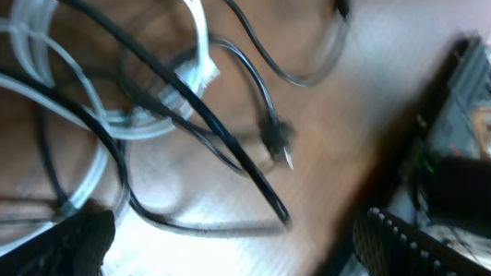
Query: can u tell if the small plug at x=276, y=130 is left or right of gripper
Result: right
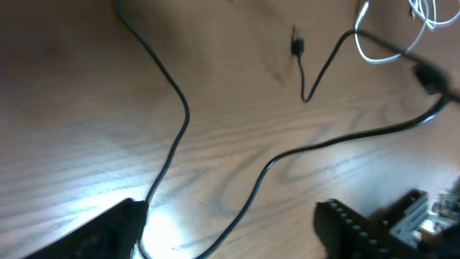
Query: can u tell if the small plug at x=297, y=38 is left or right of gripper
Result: right
